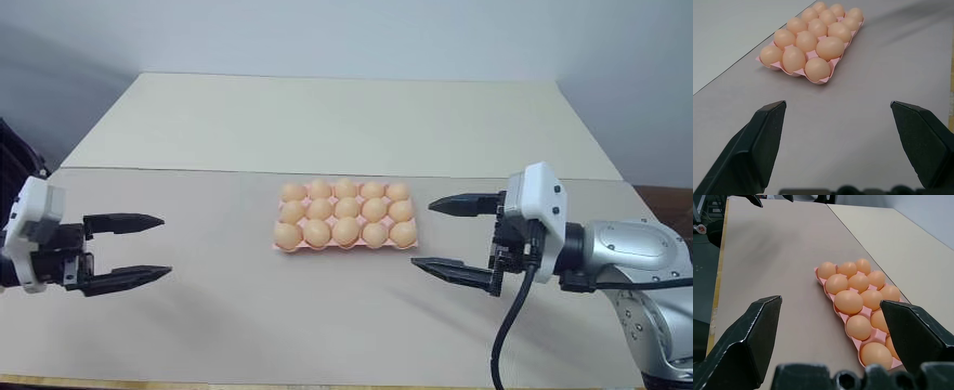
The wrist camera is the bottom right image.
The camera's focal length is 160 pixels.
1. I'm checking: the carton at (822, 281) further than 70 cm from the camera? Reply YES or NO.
NO.
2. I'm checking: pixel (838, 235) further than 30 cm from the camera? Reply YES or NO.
YES.
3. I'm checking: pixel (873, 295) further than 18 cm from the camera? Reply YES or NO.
YES.
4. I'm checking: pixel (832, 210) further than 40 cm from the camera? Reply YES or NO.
YES.
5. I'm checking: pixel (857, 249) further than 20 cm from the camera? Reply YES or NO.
YES.
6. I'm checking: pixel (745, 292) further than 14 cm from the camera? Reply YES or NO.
YES.
